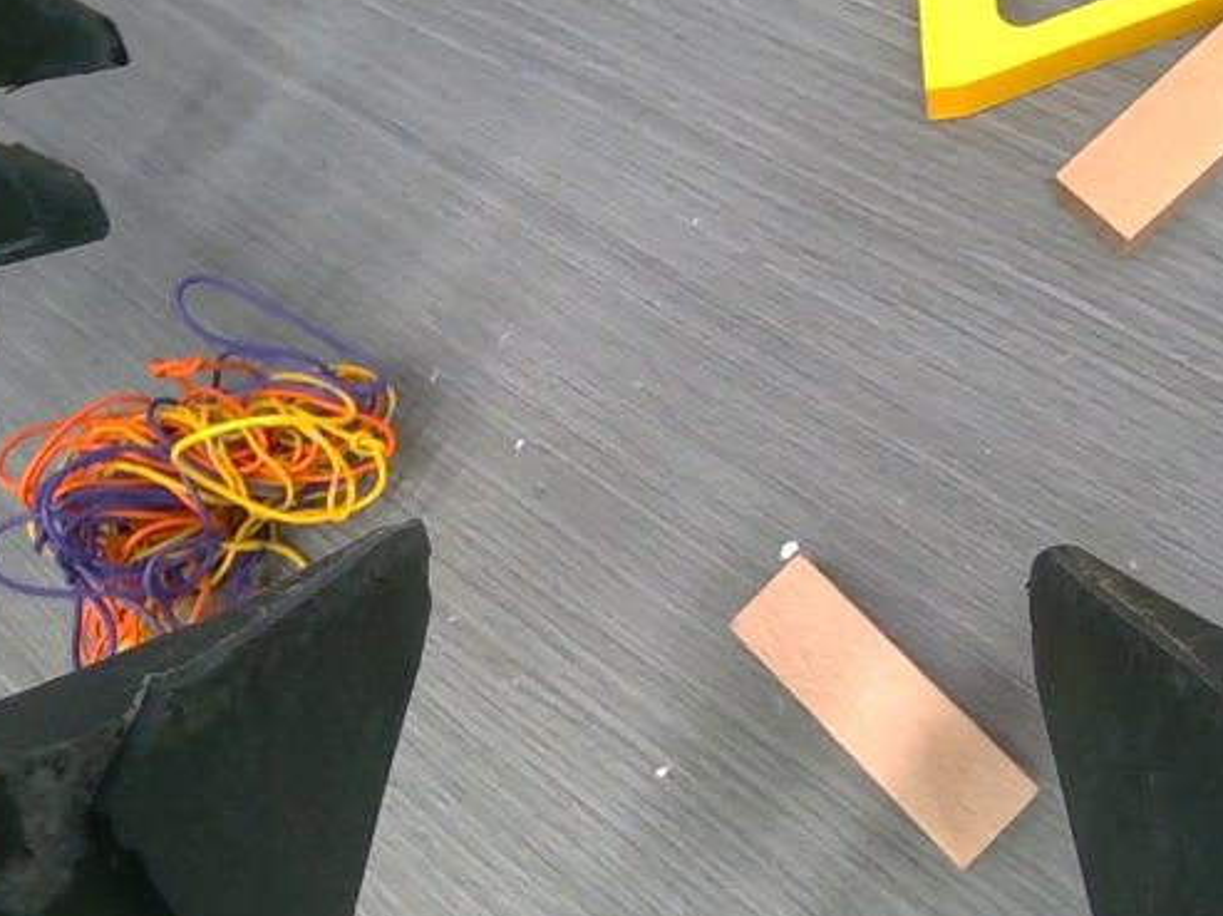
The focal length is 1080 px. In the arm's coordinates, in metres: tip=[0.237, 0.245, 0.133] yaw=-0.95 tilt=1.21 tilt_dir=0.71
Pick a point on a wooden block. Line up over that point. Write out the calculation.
Wooden block: pixel (881, 708)
Spot straight below the gripper: (838, 652)
Offset right in the image ~ 0.009 m
Offset up in the image ~ -0.013 m
Image right, in the arm's axes = (cos(yaw), sin(yaw)) = (cos(-0.95), sin(-0.95)) = (0.582, -0.813)
Image up, in the arm's axes = (-sin(yaw), cos(yaw)) = (0.813, 0.582)
Move = offset right * image right + offset up * image up = 0.009 * (0.582, -0.813) + (-0.013) * (0.813, 0.582) = (-0.005, -0.015) m
Target = tip + move = (0.237, 0.245) + (-0.005, -0.015) = (0.232, 0.230) m
Distance to move = sqrt((-0.005)**2 + (-0.015)**2) = 0.016 m
Lined up to begin with (within 0.02 m)? 0.016 < 0.02, so yes
